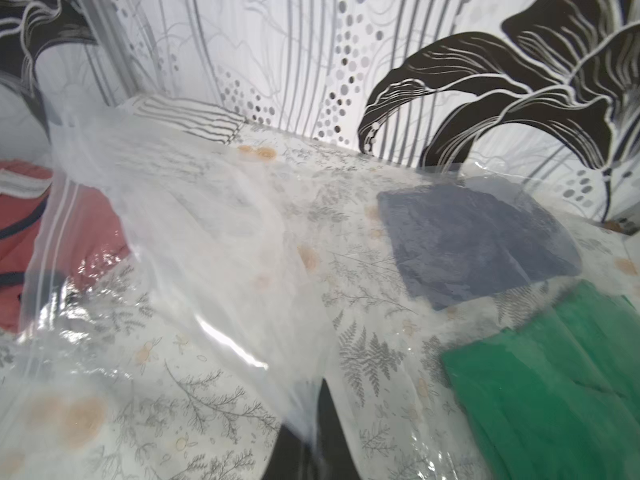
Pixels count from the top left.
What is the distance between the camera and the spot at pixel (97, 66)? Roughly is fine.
Approx. 52 cm.

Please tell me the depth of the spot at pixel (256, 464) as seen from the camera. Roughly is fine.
Approx. 24 cm.

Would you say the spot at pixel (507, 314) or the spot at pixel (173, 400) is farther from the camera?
The spot at pixel (507, 314).

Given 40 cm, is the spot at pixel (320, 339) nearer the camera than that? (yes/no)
Yes.

